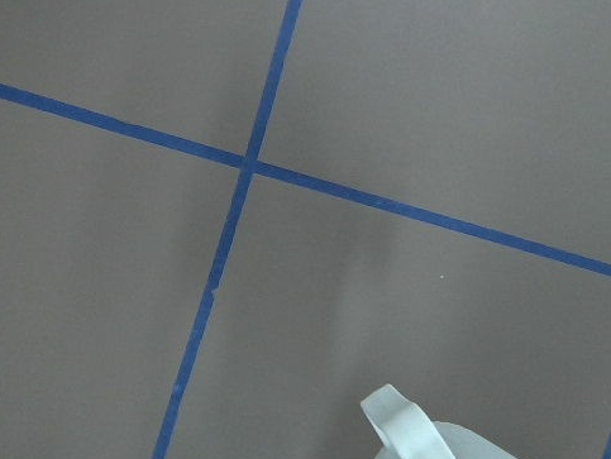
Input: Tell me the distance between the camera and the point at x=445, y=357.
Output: about 491 millimetres
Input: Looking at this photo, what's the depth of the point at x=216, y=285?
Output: about 449 millimetres
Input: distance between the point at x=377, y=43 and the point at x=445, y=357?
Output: about 259 millimetres
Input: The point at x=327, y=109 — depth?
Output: about 439 millimetres
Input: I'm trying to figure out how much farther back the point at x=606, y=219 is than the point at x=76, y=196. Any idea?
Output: about 72 millimetres
